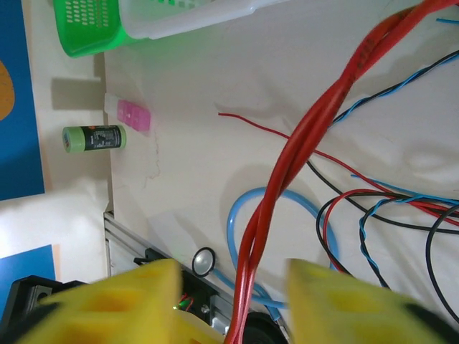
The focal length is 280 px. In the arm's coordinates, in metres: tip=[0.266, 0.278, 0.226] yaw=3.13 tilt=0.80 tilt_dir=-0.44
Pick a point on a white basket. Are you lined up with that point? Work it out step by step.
White basket: at (201, 12)
Spot straight below the gripper: (398, 181)
Offset right in the image ≈ -0.133 m
Offset up in the image ≈ 0.141 m
Image right, in the arm's axes = (cos(yaw), sin(yaw)) = (cos(3.13), sin(3.13)) = (-1.000, 0.012)
Image up, in the arm's axes = (-sin(yaw), cos(yaw)) = (-0.012, -1.000)
Move = offset right × image right + offset up × image up = -0.133 × (-1.000, 0.012) + 0.141 × (-0.012, -1.000) = (0.131, -0.143) m
Goal = tip + move = (0.266, 0.278) + (0.131, -0.143) = (0.397, 0.135) m
Distance to move = √(0.131² + (-0.143)²) = 0.194 m
Lined up (within 0.02 m)? 0.194 ≥ 0.02, so no
